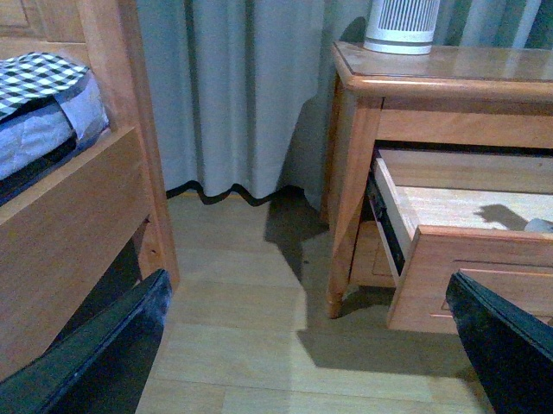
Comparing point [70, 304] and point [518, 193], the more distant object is point [518, 193].
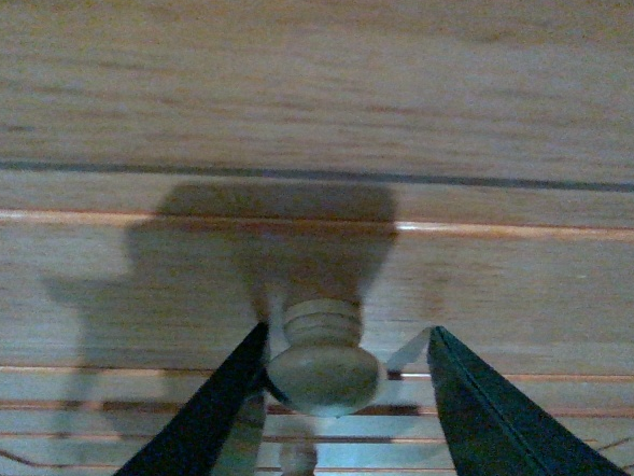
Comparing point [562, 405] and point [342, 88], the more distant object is point [562, 405].
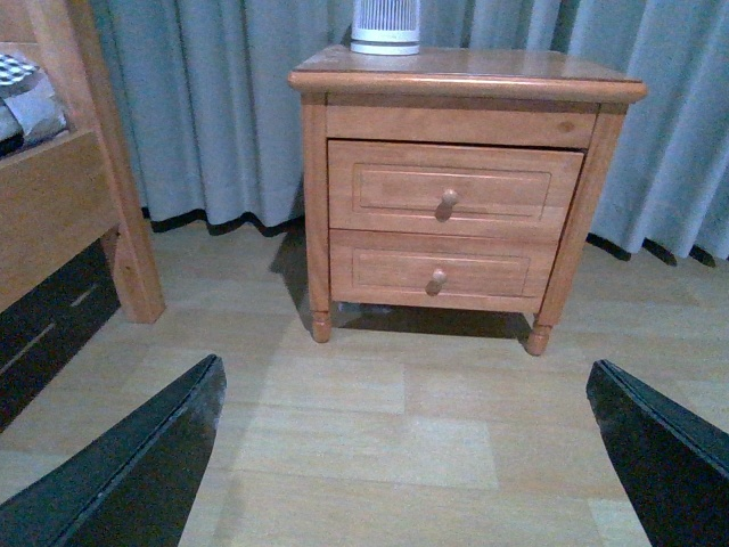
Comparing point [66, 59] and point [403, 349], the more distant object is point [403, 349].
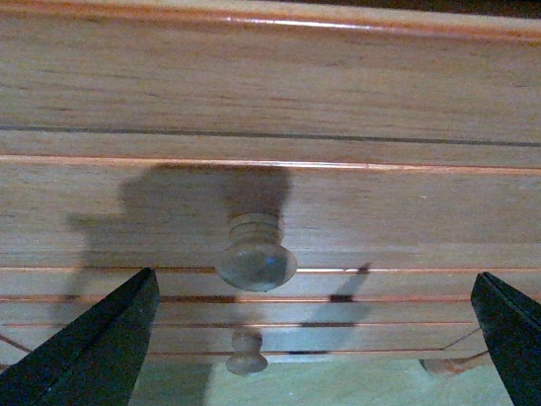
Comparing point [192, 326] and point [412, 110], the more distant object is point [192, 326].
